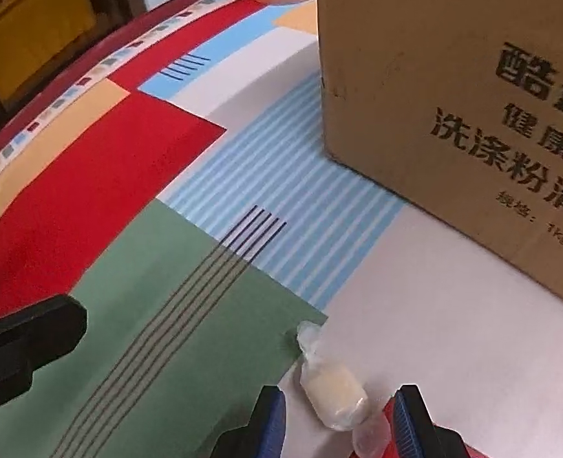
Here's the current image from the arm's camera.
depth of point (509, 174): 11.6 cm
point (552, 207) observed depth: 11.0 cm
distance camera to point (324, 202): 18.1 cm
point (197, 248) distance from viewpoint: 17.8 cm
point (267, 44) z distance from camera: 27.0 cm
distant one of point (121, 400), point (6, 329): Point (121, 400)
